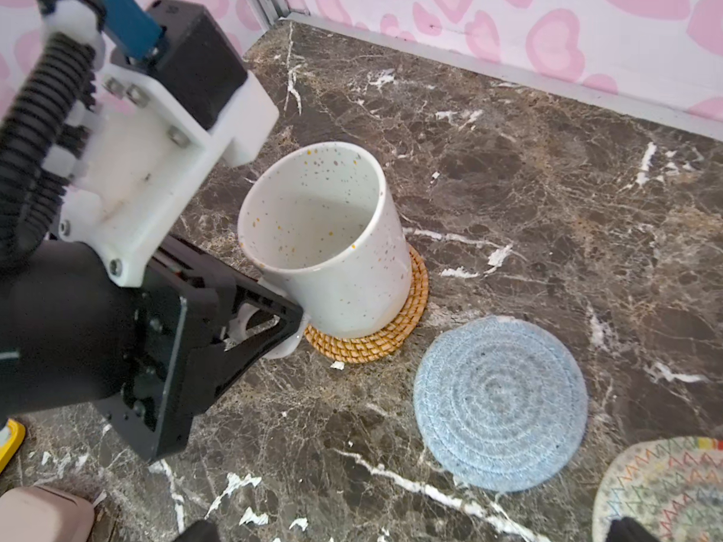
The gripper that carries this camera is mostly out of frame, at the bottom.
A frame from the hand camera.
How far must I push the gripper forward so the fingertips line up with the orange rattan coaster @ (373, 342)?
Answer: 188 millimeters
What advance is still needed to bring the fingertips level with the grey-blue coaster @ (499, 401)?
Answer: 140 millimeters
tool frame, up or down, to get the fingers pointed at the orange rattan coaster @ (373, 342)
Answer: down
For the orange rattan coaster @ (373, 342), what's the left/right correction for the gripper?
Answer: 22 millimeters to the left
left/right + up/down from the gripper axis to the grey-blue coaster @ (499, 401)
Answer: 60 millimeters to the right / 73 millimeters down
